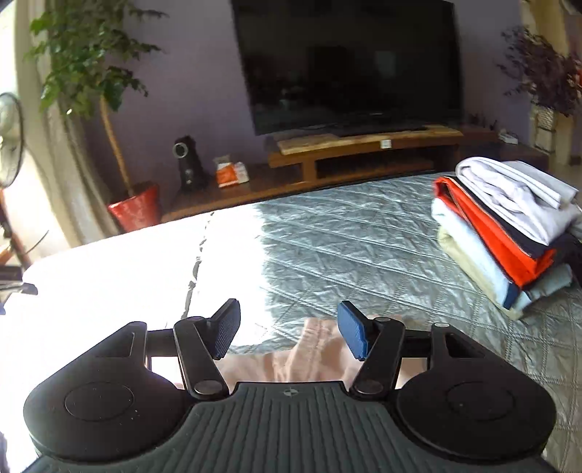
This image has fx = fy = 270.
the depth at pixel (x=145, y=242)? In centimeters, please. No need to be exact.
Roughly 52 cm
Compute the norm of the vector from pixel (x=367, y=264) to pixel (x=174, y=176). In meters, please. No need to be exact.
Roughly 1.09 m
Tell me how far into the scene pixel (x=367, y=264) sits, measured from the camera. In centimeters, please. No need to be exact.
Roughly 36 cm
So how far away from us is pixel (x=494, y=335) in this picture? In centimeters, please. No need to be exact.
Roughly 22 cm
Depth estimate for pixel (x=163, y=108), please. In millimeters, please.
Roughly 1000 mm
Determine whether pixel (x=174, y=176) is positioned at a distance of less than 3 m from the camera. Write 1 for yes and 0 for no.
1
